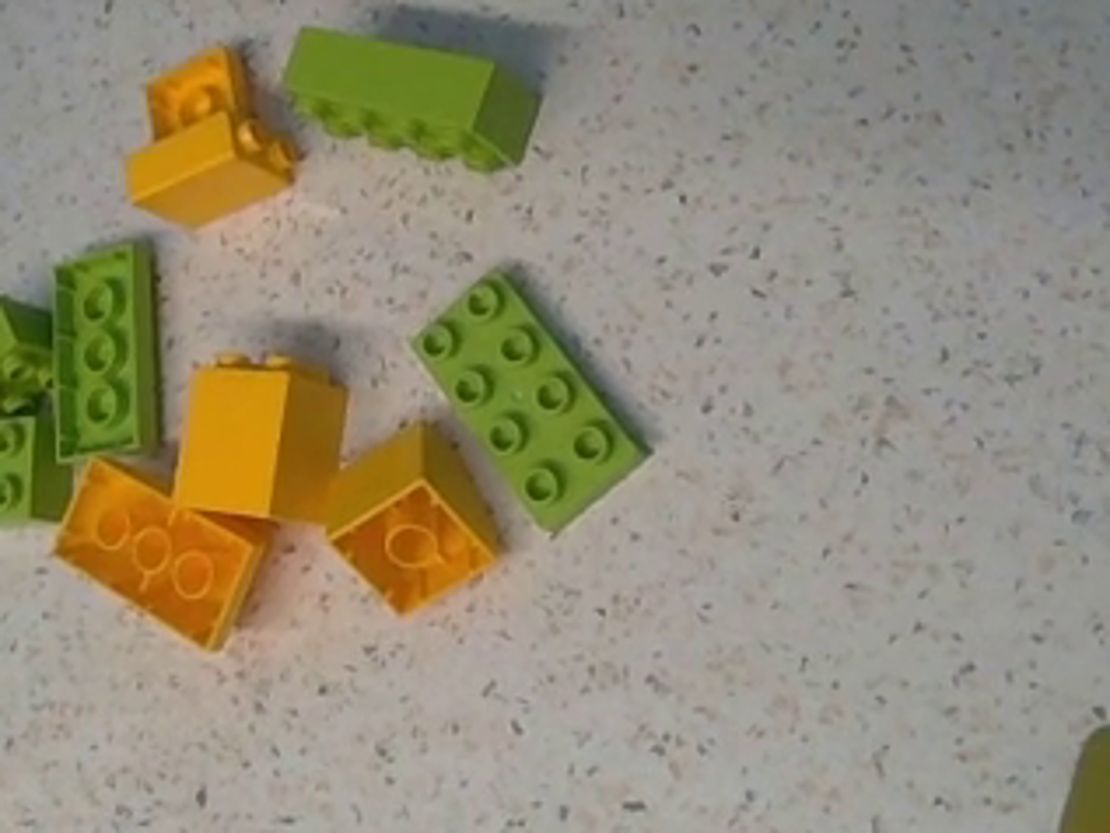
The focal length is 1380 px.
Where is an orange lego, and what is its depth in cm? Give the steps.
Location: (407, 516)
Opposite edges: (368, 456), (451, 585)
Apparent size = √((451 − 368)² + (585 − 456)²) = 153 px
Physical size ≈ 4.0 cm
Distance from the camera = focal length × physical size ÷ apparent size = 1380 × 4.0 ÷ 153 = 36.1 cm
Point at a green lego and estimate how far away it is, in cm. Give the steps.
Location: (523, 397)
Opposite edges: (452, 310), (598, 494)
Apparent size = √((598 − 452)² + (494 − 310)²) = 235 px
Physical size ≈ 6.2 cm
Distance from the camera = focal length × physical size ÷ apparent size = 1380 × 6.2 ÷ 235 = 36.4 cm
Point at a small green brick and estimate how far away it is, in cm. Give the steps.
Location: (103, 292)
Opposite edges: (106, 253), (106, 453)
Apparent size = 453 − 253 = 200 px
Physical size ≈ 6.2 cm
Distance from the camera = focal length × physical size ÷ apparent size = 1380 × 6.2 ÷ 200 = 42.8 cm
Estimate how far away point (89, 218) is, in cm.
45.0
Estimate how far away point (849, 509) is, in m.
0.313
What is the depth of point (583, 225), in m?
0.362
